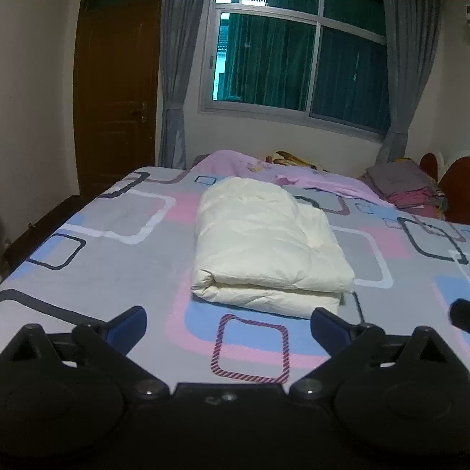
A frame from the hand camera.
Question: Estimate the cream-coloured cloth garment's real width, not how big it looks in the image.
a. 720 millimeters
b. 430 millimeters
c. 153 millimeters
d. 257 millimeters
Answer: d

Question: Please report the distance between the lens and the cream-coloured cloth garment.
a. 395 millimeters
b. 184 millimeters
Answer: a

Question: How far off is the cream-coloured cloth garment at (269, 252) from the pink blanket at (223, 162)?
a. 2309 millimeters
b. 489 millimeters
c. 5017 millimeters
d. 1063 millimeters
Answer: d

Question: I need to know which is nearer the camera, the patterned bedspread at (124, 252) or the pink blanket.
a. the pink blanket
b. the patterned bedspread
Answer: b

